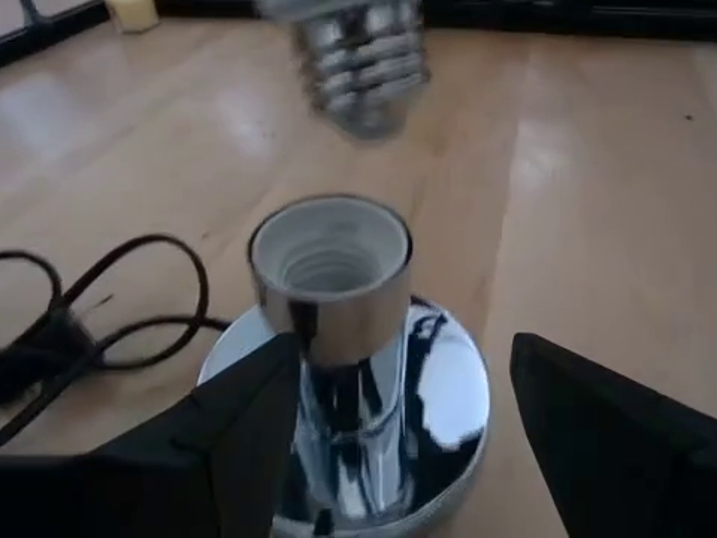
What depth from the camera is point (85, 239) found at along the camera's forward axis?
0.861ft

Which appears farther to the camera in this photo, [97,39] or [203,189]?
[97,39]

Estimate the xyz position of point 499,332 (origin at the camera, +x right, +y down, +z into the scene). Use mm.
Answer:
(60, 27, 204)

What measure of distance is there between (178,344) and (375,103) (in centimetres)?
14.7

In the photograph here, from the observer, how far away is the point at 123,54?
480 millimetres

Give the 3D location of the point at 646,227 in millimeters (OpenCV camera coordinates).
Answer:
(151, -21, 251)

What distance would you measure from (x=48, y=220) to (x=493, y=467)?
269 mm

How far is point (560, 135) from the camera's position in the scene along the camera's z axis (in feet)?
1.066

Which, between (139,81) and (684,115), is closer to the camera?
(684,115)

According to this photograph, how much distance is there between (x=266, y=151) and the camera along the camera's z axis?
1.062 feet

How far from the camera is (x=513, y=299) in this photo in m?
0.217

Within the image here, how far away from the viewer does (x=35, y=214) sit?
0.923ft

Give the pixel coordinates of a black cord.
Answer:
[20, 347]

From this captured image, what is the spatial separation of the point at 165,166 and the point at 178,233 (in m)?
0.077

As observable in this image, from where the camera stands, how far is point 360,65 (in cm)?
9.1

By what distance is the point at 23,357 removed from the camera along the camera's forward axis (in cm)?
19.1

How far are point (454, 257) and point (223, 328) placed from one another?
11.4cm

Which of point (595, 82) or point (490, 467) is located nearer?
point (490, 467)
